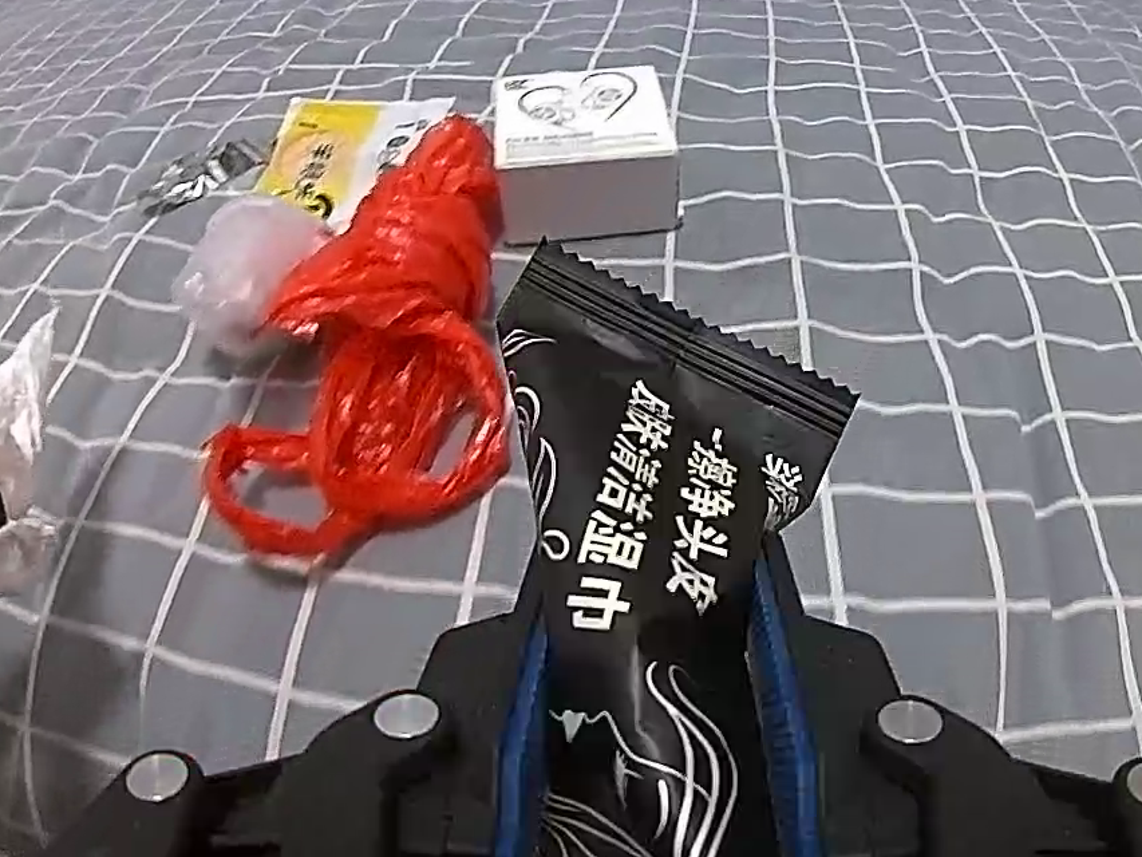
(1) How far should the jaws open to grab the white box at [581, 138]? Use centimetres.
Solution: That'd be about 6.8 centimetres.
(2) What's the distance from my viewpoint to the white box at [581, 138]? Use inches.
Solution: Around 12.2 inches.
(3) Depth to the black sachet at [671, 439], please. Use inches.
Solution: Roughly 4.8 inches from the viewpoint.
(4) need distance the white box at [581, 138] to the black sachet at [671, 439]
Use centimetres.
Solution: Somewhere around 21.5 centimetres.
